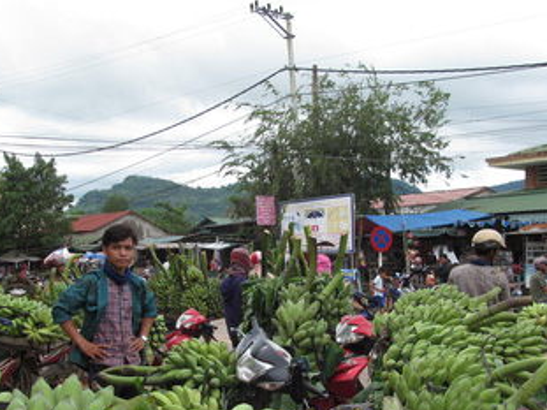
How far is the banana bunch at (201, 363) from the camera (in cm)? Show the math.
Endpoints: (161, 362), (234, 366)
True size: about 34.7 cm
Size in the image = sqrt((234 - 161)^2 + (366 - 362)^2) = 73 px
Focal length: about 600 px
Distance = focal length * true size / size in the image = 600 * 34.7 / 73 = 285.2 cm
